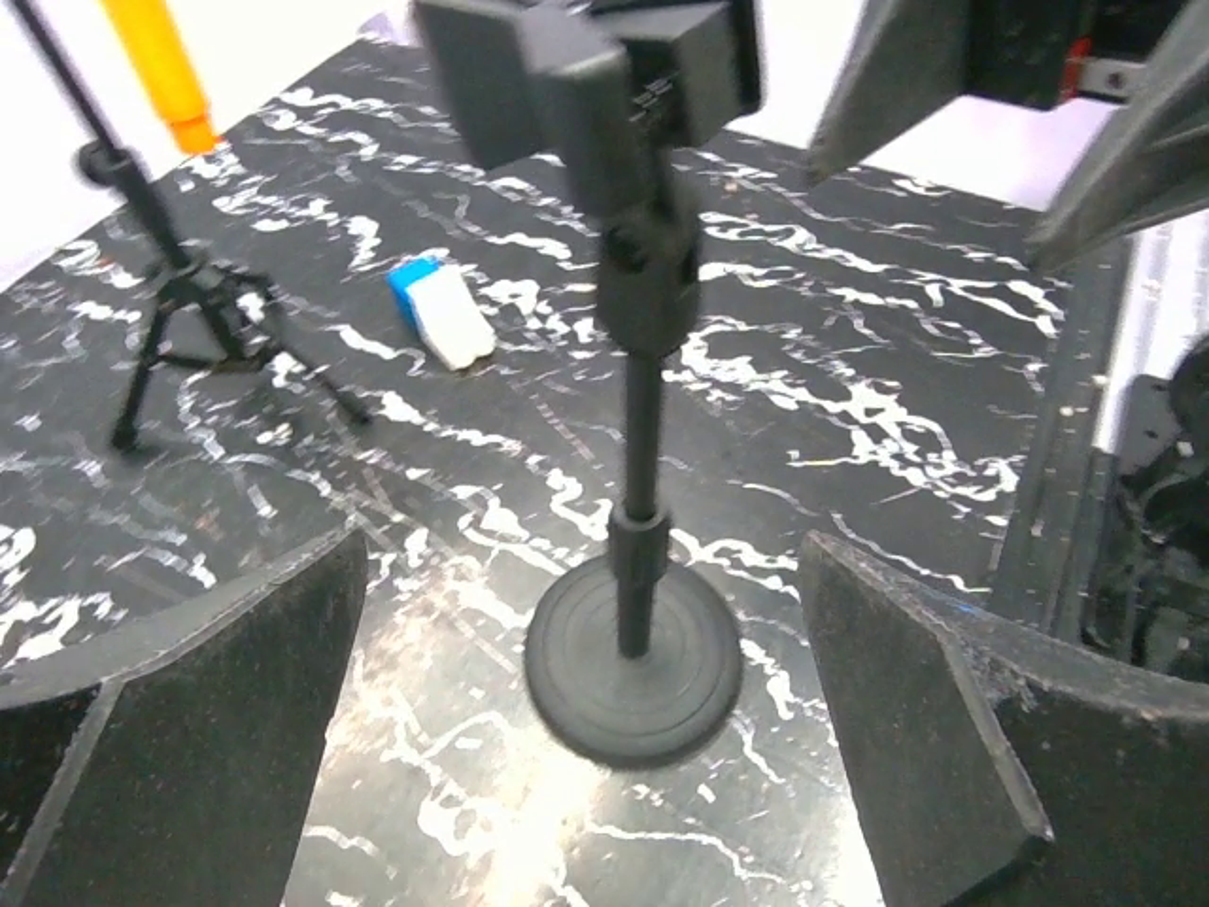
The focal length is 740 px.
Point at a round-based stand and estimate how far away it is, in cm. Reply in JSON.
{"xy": [628, 713], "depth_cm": 35.9}
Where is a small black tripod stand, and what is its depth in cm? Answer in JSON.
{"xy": [186, 278], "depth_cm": 40.9}
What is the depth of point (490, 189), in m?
0.60
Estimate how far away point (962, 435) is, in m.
0.45
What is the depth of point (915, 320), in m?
0.50
